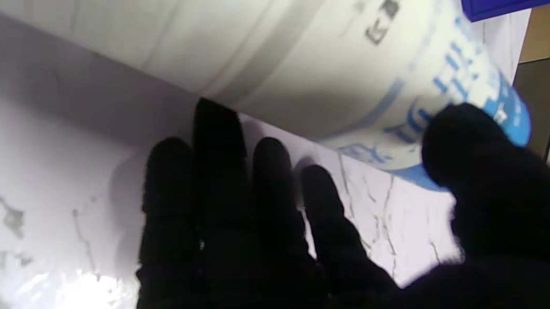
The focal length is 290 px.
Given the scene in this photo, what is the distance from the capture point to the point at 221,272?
0.07 meters

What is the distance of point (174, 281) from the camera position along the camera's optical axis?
7.3 cm

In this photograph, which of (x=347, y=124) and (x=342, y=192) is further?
(x=342, y=192)

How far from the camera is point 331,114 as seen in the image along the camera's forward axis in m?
0.09

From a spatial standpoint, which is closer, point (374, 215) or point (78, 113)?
point (78, 113)

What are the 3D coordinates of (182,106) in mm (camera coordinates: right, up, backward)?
(-38, 20, -120)

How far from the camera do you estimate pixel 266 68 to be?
7.7 cm

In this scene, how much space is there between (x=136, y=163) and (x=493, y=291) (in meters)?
0.11

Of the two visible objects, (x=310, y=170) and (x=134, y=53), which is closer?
(x=134, y=53)

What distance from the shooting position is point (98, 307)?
0.10 metres

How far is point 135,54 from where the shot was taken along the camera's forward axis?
2.91 inches

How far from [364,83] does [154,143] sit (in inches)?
3.19

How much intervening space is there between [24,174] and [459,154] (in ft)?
0.41

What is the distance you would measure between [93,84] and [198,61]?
48mm

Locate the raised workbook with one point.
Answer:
(268, 47)

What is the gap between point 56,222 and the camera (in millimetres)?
94

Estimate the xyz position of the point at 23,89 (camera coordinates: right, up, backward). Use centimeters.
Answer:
(-7.6, 1.9, -8.8)

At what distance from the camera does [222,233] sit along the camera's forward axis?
0.275ft
